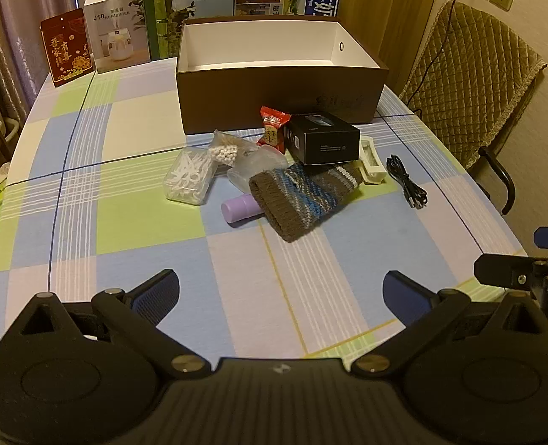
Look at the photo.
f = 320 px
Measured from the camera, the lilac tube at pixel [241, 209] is forty centimetres away.
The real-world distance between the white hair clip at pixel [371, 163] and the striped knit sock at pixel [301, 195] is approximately fourteen centimetres.
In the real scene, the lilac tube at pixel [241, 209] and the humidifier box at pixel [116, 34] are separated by fifty-one centimetres, point to point.
